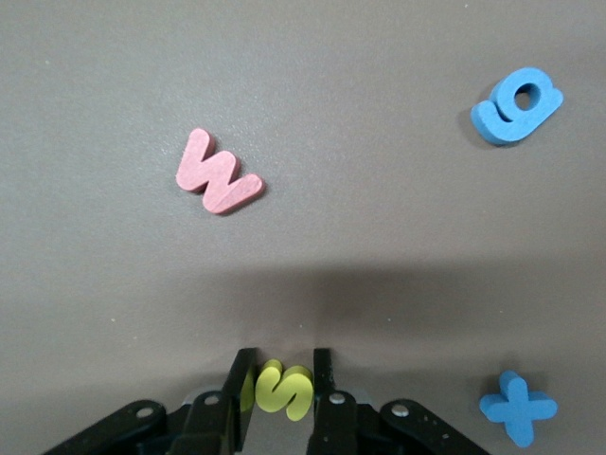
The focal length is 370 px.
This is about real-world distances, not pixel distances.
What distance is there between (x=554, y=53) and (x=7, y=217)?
240 mm

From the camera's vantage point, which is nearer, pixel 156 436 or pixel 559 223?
pixel 156 436

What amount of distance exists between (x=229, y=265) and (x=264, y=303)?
0.02 m

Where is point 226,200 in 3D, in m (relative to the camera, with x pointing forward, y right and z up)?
(0.146, -0.031, 0.012)

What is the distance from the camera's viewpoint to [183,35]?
15.0 cm

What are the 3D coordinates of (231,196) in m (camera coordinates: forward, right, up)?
(0.146, -0.030, 0.014)

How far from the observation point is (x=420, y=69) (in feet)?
0.50

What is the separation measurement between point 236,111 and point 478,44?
0.345ft

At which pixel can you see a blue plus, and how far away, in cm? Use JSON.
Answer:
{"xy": [518, 407], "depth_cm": 15.0}

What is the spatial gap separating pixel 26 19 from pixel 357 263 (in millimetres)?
168

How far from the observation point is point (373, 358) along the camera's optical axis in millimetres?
157

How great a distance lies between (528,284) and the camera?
6.19 inches

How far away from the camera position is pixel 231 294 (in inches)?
6.10

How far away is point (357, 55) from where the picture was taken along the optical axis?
5.97 inches

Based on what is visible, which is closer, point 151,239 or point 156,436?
point 156,436

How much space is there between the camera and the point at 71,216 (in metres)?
0.15

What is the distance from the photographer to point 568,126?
155 millimetres
